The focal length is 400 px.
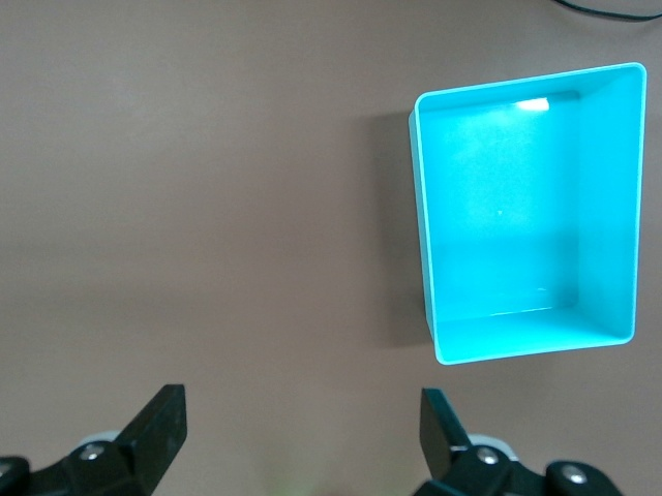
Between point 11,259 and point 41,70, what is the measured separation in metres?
0.267

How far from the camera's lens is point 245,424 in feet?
2.066

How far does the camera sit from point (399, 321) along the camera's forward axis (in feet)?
1.929

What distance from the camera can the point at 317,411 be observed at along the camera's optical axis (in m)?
0.624

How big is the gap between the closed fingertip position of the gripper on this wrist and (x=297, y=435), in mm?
528

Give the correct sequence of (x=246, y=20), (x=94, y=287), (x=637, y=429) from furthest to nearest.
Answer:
(x=637, y=429) → (x=94, y=287) → (x=246, y=20)

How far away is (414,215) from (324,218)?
12.4 centimetres

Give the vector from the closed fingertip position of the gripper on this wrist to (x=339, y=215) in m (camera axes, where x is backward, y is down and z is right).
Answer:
(-0.388, -0.107, 0.020)

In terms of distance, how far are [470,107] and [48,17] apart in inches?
21.44

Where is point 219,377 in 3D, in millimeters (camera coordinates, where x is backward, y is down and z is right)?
(-611, 196, -174)

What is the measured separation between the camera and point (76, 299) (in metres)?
0.582

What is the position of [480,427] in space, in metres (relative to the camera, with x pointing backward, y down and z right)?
(-0.629, 0.281, 0.233)

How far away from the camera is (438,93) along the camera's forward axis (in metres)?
0.422

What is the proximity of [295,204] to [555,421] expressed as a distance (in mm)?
528

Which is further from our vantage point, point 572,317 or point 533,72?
point 572,317

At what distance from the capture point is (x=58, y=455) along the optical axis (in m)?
0.645

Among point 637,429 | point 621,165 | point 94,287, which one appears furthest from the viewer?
point 637,429

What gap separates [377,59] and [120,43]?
12.82 inches

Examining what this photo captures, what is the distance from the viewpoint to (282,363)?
604 mm

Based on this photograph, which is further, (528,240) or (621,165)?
(528,240)

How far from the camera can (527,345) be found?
494 millimetres

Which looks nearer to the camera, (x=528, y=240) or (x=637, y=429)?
(x=528, y=240)

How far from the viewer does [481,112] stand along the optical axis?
1.702 ft

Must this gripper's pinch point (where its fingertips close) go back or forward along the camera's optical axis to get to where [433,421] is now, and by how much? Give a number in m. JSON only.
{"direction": "back", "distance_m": 0.038}

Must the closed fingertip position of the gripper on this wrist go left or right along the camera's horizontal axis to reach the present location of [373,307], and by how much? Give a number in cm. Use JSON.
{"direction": "right", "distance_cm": 7.0}

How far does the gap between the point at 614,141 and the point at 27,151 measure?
74.7cm

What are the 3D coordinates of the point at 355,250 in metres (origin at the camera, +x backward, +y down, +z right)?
(-0.563, 0.001, 0.031)
